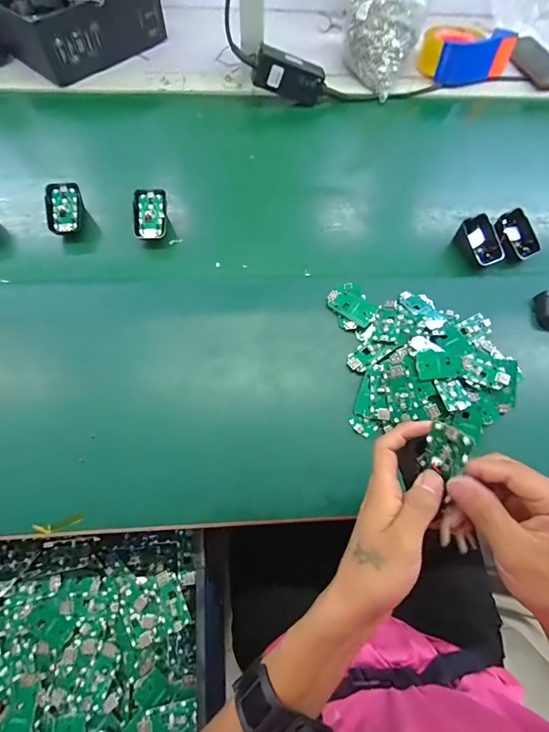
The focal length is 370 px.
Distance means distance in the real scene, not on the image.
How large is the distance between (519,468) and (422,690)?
0.271 meters

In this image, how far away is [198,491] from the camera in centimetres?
41.8

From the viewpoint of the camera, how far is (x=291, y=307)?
1.605ft

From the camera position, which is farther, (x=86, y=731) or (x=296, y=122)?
(x=296, y=122)

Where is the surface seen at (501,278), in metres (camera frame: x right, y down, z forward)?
(0.319, -0.122, 0.526)

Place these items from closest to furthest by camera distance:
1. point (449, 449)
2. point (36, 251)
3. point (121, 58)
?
point (449, 449), point (36, 251), point (121, 58)

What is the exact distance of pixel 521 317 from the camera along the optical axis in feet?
1.678

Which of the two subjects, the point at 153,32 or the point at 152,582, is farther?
the point at 153,32

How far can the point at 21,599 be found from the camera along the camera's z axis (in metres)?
0.442

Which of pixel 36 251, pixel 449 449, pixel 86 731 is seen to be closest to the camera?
pixel 449 449

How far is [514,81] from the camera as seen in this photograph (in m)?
0.708

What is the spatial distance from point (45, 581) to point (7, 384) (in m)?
0.240

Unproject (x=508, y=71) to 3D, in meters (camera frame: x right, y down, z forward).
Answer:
(0.459, -0.577, 0.734)

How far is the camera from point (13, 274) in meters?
0.502

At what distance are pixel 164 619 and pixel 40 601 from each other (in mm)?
147

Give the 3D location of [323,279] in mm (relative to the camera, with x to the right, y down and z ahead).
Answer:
(67, -118, 509)

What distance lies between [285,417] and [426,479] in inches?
7.68

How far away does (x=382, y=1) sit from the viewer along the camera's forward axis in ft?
2.101

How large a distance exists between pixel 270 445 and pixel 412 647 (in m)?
0.282

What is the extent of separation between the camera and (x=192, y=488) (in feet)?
1.374

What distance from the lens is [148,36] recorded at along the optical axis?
696 mm

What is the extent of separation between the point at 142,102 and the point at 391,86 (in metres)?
0.464

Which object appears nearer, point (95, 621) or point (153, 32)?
point (95, 621)
